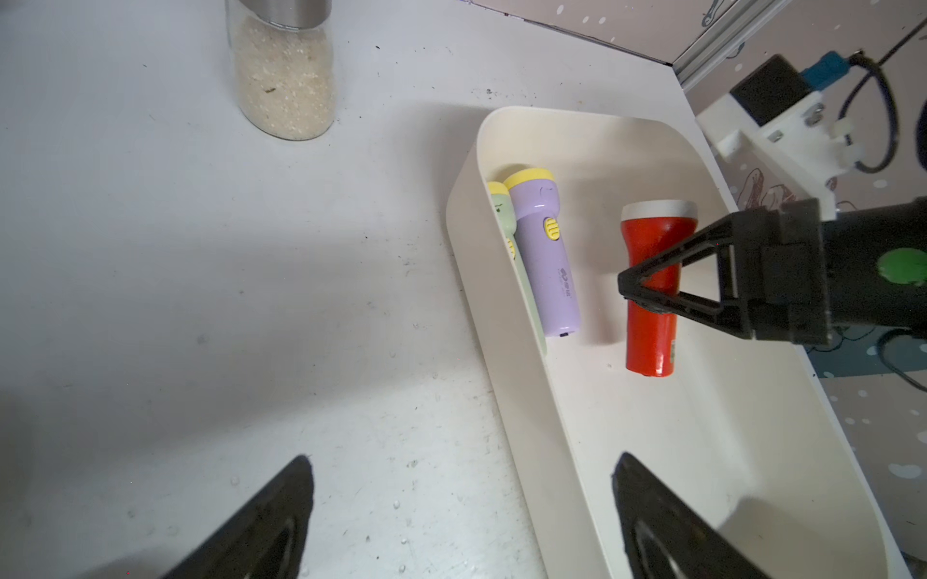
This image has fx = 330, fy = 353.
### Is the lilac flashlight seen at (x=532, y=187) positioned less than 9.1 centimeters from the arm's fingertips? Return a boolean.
False

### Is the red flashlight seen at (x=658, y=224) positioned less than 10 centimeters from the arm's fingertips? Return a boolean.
False

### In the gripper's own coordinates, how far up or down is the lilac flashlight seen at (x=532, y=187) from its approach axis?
Up: 3.7 centimeters

